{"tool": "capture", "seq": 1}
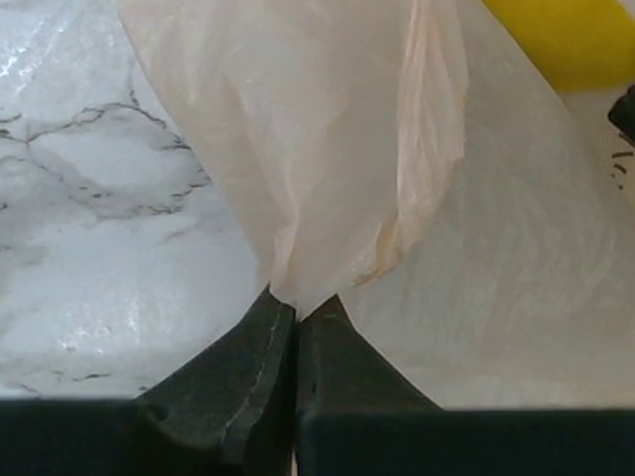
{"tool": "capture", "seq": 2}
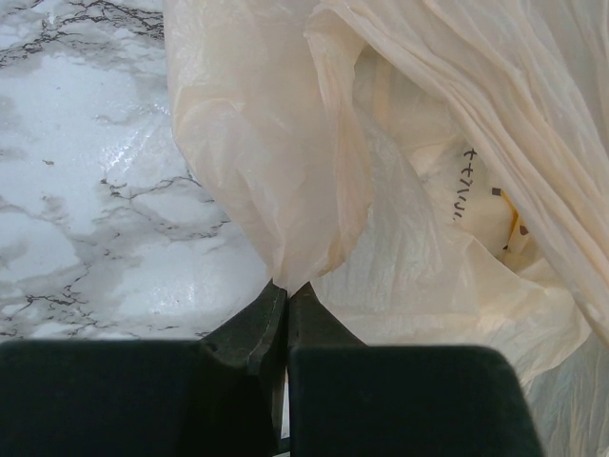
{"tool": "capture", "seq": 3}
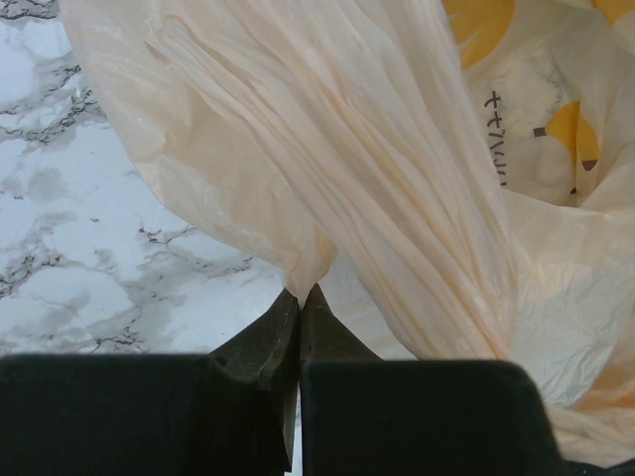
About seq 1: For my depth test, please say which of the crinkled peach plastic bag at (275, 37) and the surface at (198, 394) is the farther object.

The crinkled peach plastic bag at (275, 37) is the more distant one.

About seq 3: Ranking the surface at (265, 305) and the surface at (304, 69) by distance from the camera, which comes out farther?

The surface at (265, 305), by depth.

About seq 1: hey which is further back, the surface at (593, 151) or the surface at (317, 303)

the surface at (593, 151)

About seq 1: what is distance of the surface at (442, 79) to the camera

14.8cm or so.

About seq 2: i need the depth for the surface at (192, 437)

Around 3.6cm.

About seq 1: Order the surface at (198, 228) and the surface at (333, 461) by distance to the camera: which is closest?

the surface at (333, 461)

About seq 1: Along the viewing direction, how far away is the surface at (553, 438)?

Looks like 3.2cm.

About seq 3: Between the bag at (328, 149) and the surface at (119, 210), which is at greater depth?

The farther one is the surface at (119, 210).

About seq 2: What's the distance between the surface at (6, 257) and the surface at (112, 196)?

They're about 7.8cm apart.

